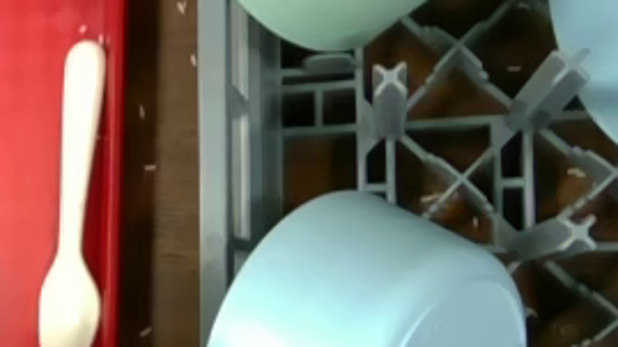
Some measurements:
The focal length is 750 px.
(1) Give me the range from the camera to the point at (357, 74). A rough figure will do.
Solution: Approximately 33 centimetres.
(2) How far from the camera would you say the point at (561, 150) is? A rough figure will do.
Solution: Approximately 32 centimetres.
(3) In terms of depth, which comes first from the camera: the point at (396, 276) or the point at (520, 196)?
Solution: The point at (396, 276).
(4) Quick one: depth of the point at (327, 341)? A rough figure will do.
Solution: Approximately 20 centimetres.
